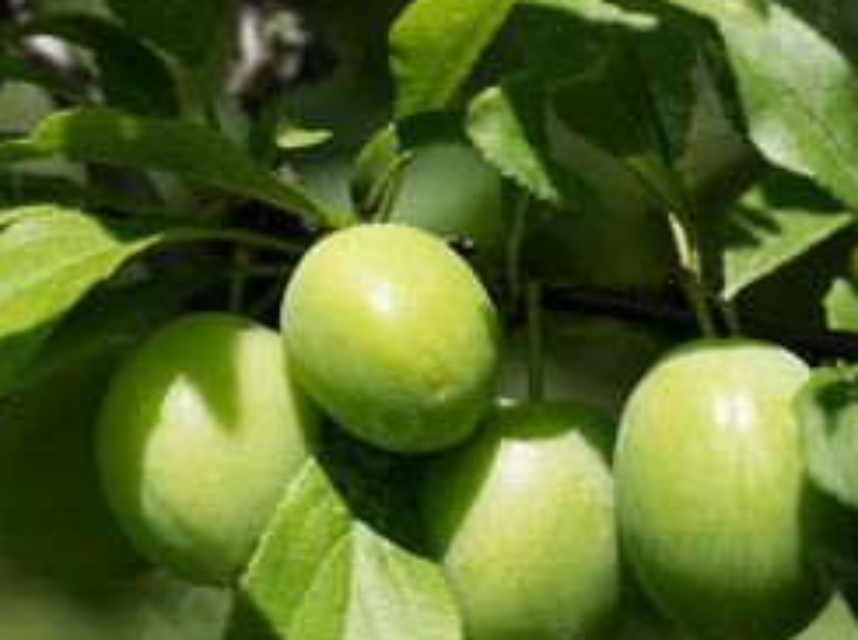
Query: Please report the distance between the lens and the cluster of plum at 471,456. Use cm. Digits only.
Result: 29.1
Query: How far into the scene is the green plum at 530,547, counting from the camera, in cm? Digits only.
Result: 28.5
